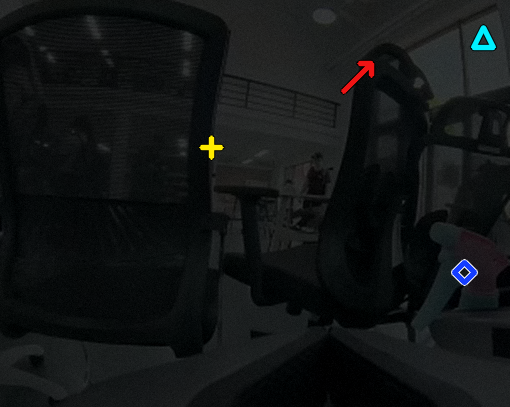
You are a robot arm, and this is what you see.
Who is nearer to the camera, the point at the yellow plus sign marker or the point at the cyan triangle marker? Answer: the point at the yellow plus sign marker
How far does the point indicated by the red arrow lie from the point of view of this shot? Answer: 19.0 inches
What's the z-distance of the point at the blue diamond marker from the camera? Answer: 5.4 inches
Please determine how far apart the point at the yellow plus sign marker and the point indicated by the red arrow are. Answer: 15.6 inches
